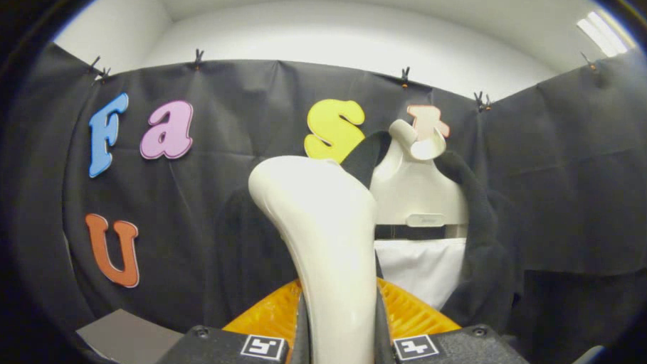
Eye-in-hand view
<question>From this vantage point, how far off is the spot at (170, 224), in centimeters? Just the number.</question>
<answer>55.8</answer>
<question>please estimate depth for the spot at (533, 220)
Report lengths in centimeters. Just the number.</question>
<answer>48.9</answer>
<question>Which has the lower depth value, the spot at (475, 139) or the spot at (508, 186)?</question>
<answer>spot at (508, 186)</answer>
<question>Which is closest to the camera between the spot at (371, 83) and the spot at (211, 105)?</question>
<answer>spot at (211, 105)</answer>
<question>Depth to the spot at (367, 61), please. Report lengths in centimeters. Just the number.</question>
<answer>76.3</answer>
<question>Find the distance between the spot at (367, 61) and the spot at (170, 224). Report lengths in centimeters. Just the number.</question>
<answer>94.1</answer>
